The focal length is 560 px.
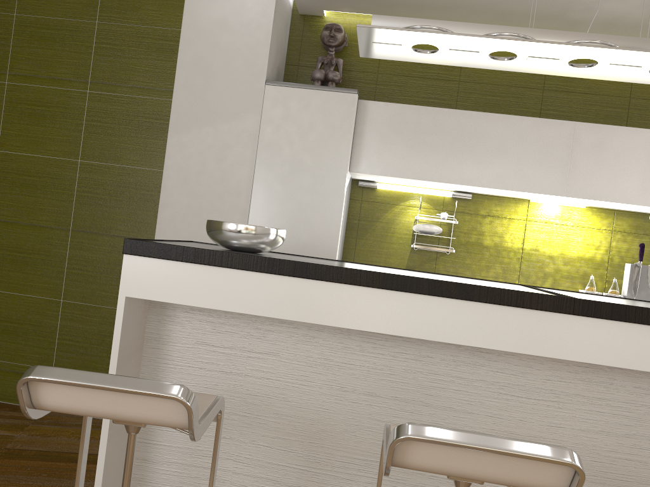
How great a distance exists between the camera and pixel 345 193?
3.22 metres

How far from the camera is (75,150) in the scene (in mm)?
3343

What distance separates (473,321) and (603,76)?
3.81ft

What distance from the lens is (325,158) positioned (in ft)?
10.5

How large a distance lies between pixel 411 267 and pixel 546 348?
73.0 inches

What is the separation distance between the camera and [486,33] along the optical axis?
2066 mm

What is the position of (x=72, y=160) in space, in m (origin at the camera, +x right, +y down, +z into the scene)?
(-1.50, -0.50, 3.34)

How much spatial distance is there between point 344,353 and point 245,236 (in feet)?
1.82

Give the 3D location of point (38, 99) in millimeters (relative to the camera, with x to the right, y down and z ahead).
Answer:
(-1716, -864, 3370)

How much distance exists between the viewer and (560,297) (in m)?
1.75

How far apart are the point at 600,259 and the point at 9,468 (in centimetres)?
341

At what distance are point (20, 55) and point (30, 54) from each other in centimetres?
6

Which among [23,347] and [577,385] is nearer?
[577,385]

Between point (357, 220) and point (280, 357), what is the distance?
1723 mm

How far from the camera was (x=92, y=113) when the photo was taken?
3.33m

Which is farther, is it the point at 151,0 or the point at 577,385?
the point at 151,0

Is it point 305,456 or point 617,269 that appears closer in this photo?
point 305,456

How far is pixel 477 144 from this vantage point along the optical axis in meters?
3.24

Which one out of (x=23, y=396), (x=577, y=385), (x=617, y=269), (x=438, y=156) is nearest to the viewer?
(x=23, y=396)

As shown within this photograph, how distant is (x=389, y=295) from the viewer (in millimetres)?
1814

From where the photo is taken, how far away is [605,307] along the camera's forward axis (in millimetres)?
1740

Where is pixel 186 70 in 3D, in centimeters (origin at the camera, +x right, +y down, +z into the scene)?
(-81, -101, 328)

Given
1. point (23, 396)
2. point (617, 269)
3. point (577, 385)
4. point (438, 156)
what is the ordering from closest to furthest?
point (23, 396) → point (577, 385) → point (438, 156) → point (617, 269)
